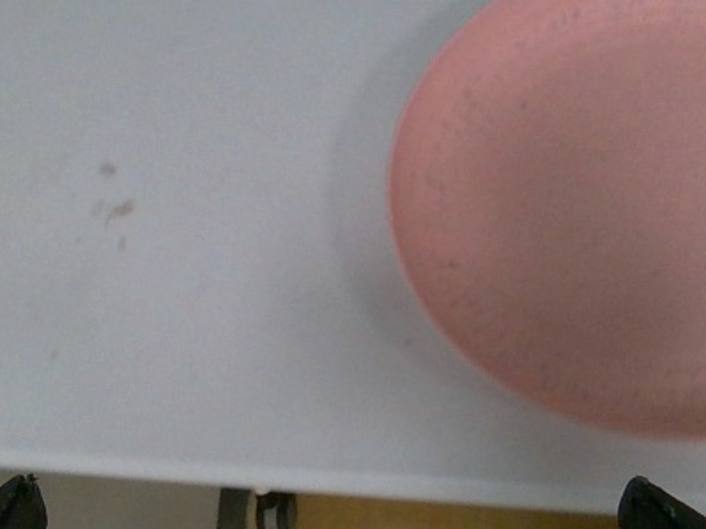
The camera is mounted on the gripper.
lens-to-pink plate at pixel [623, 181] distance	315 mm
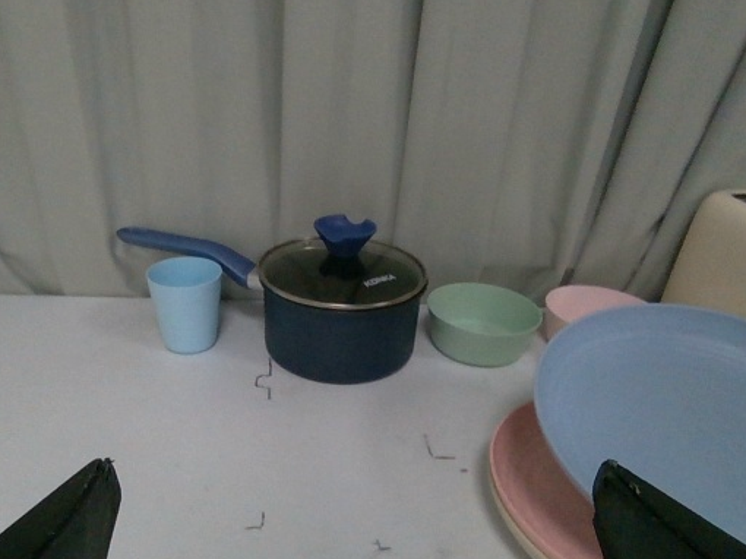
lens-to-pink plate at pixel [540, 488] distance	435 mm
